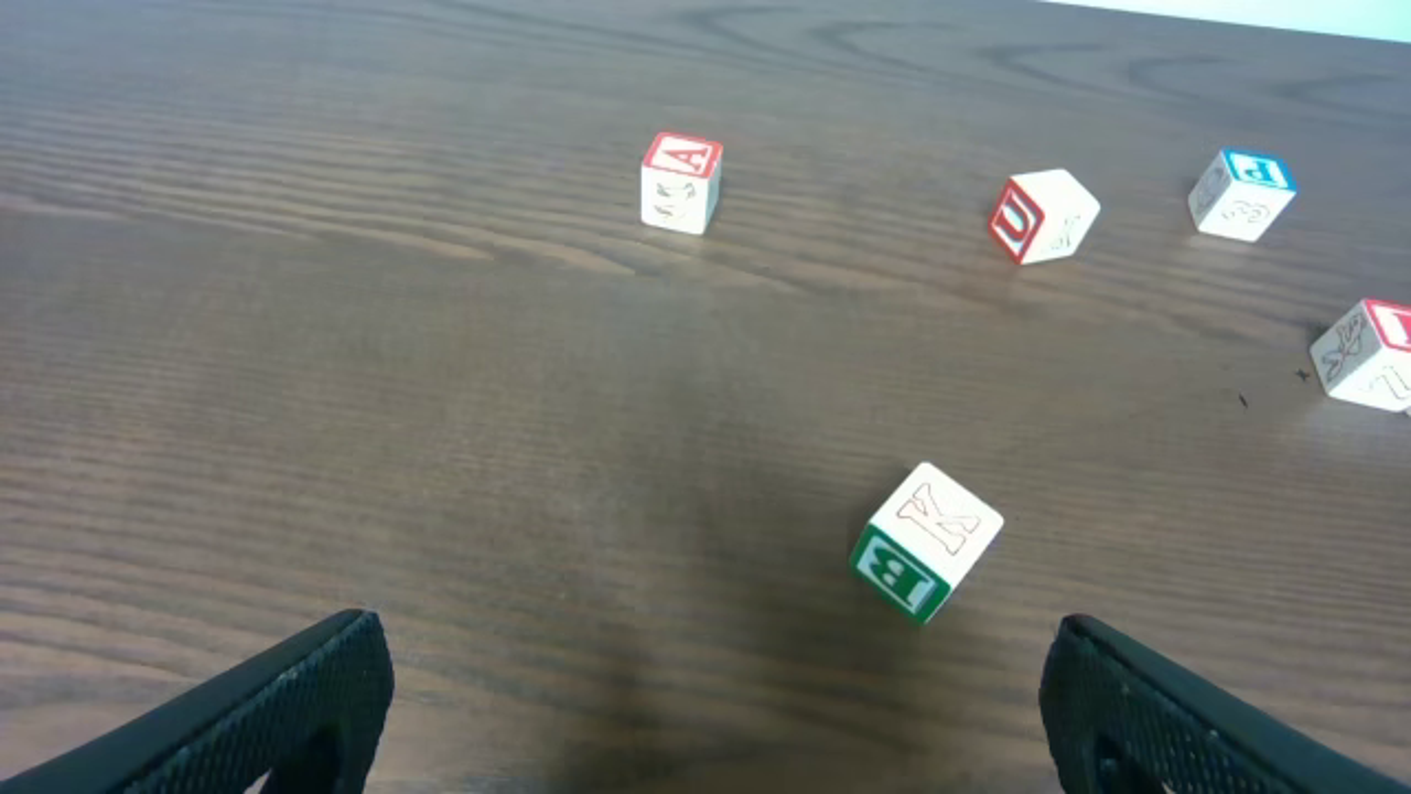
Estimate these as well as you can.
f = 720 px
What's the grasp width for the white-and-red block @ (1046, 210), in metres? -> 0.043 m
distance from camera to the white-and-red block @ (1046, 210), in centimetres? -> 31.0 cm
